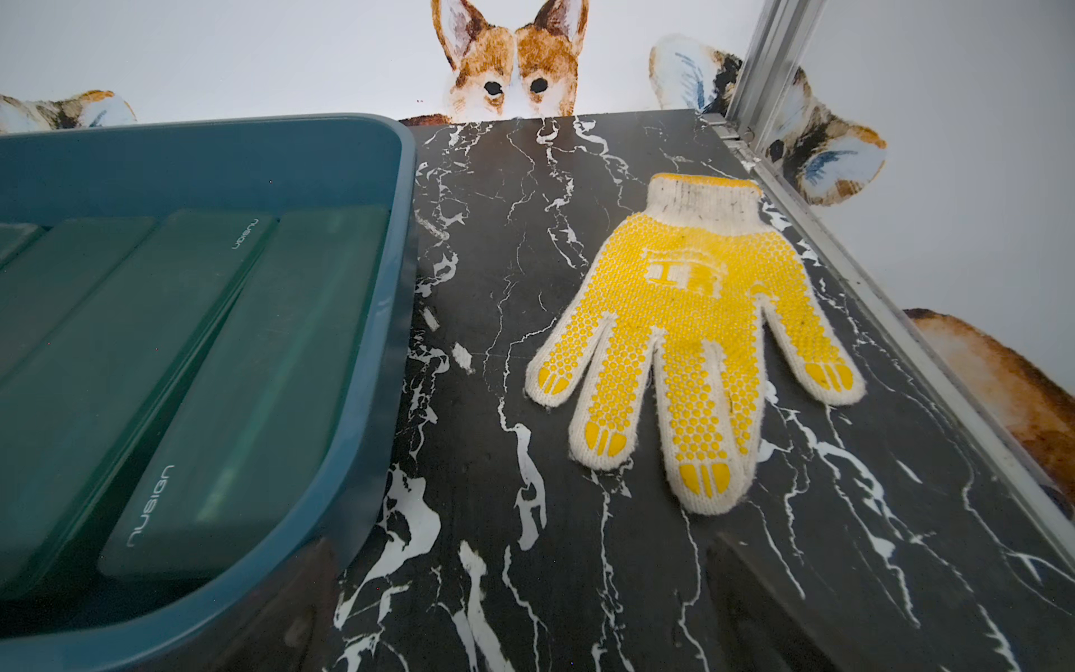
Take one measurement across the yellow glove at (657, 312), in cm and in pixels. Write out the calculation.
True size ~ 13.4 cm
Opposite edges: (601, 247), (760, 433)
Size in pixels = sqrt((760 - 601)**2 + (433 - 247)**2) = 245 px
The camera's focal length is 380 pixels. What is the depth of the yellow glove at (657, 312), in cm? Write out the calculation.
Distance = focal length * true size / size in pixels = 380 * 13.4 / 245 = 20.8 cm
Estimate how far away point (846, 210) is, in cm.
32.7
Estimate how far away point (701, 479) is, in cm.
15.5
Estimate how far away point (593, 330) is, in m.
0.207
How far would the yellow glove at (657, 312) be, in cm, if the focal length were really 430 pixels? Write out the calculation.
Distance = focal length * true size / size in pixels = 430 * 13.4 / 245 = 23.5 cm
